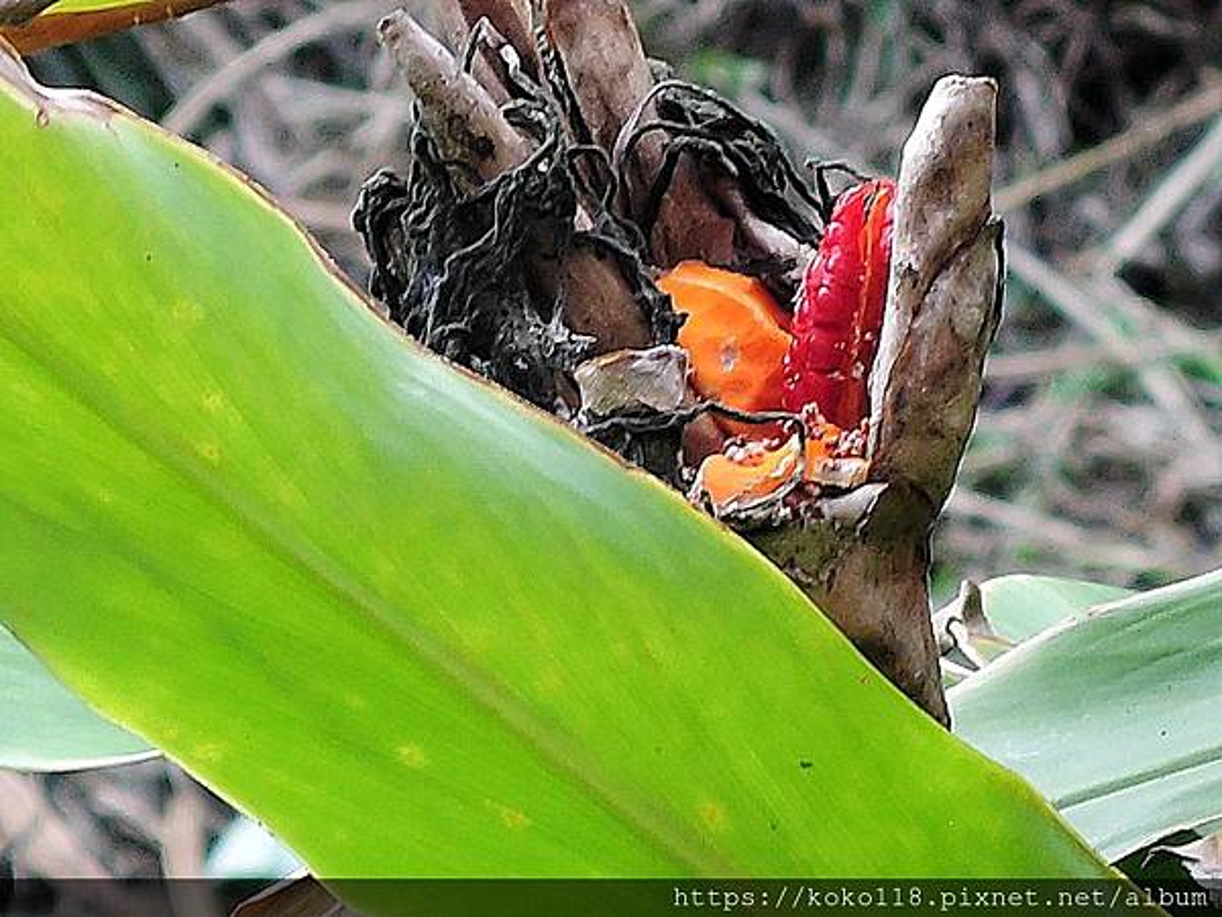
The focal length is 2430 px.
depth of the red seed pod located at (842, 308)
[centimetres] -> 24.4 cm
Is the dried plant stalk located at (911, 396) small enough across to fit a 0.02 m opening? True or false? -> true
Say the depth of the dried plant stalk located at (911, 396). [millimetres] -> 224 mm
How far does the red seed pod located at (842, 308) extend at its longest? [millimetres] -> 24 mm
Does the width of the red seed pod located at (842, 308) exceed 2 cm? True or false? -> false
